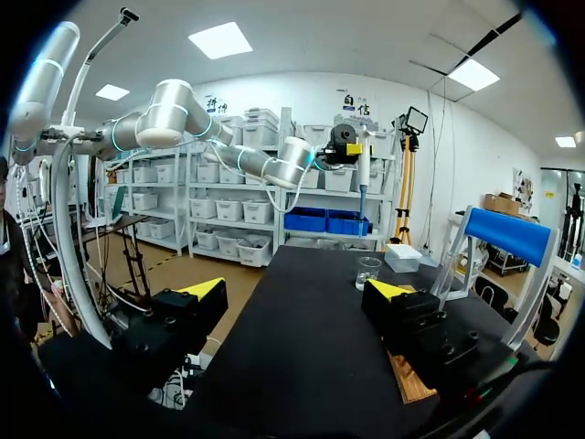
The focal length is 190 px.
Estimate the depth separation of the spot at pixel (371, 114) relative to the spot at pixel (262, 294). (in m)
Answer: 1.72 m
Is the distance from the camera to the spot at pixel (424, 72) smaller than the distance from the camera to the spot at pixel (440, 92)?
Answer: Yes
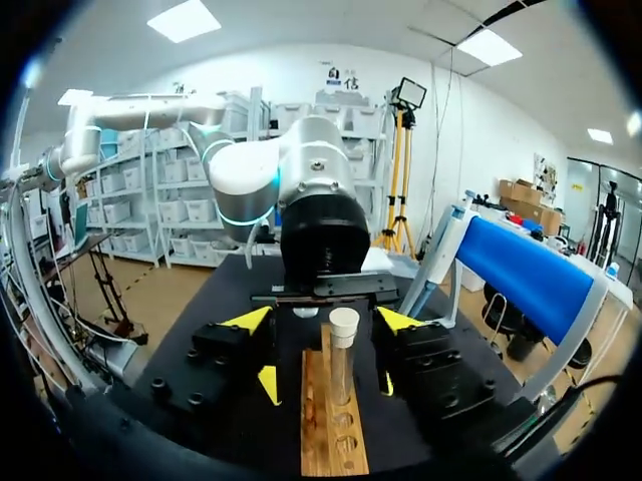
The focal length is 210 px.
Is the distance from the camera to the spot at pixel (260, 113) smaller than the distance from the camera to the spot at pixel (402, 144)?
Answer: Yes
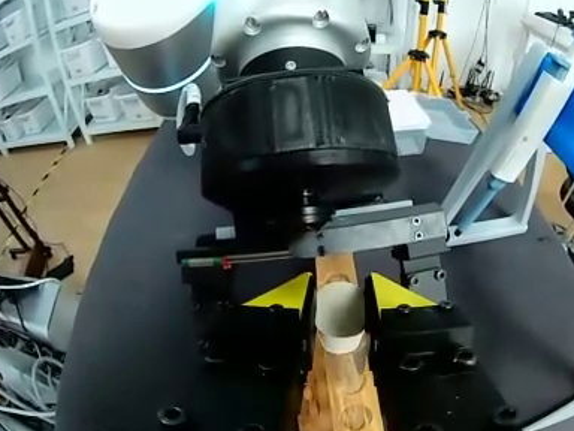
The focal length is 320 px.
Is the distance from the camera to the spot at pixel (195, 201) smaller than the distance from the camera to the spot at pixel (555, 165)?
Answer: Yes
